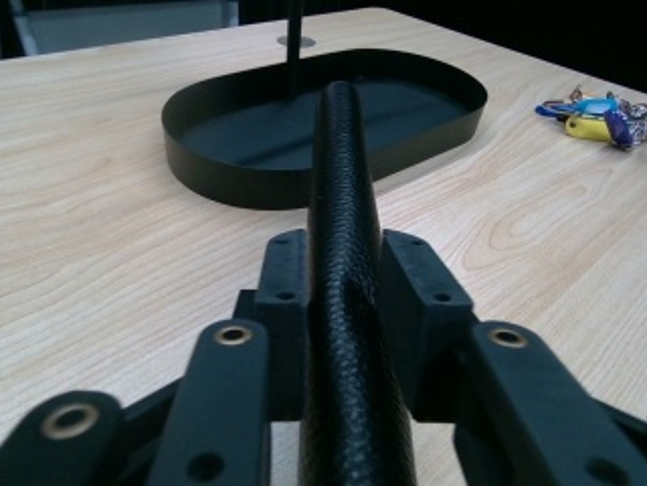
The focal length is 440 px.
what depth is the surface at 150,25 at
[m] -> 1.556 metres.
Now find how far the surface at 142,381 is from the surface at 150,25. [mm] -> 1707 millimetres.
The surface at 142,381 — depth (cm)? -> 18.3 centimetres.
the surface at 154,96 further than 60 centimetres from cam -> No.
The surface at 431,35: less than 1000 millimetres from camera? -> Yes.
